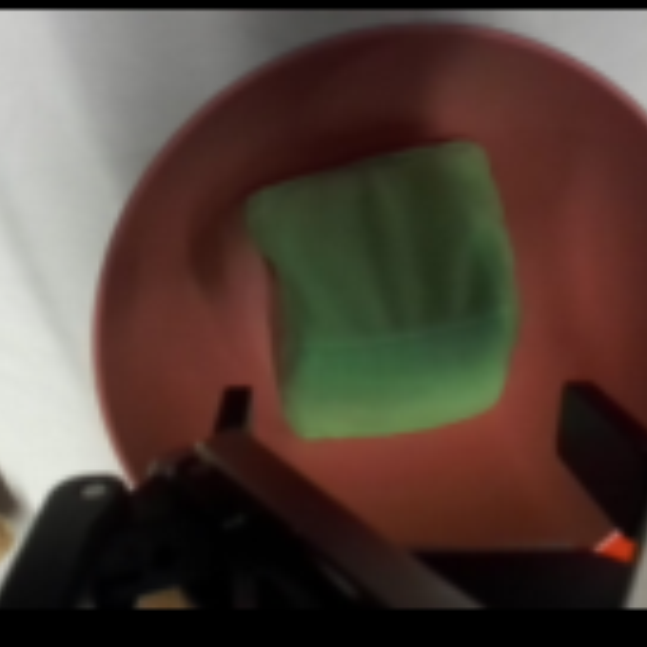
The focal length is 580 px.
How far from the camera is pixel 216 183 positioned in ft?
0.563

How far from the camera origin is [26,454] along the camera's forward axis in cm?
22.5

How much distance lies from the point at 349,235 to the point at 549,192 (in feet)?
0.227

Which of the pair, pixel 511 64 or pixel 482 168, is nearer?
pixel 511 64

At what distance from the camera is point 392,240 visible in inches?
6.50

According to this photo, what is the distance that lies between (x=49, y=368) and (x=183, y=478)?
0.450ft

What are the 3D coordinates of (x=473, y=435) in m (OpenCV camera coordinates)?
(0.056, 0.042, 0.220)

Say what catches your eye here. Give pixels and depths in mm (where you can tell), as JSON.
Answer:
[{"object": "green triangle", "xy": [387, 287]}, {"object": "pink bowl", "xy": [601, 159], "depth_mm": 166}]

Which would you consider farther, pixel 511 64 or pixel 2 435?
pixel 2 435

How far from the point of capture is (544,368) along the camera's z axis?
0.692 ft

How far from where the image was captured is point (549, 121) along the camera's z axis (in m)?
0.164

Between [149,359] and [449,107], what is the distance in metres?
0.117

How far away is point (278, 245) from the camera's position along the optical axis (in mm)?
172

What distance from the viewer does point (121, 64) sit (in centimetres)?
18.7

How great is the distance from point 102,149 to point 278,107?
75mm

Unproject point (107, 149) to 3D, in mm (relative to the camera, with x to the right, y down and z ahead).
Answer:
(-75, -60, 195)

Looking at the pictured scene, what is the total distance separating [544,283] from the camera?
207 millimetres

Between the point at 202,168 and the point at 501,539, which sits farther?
the point at 501,539
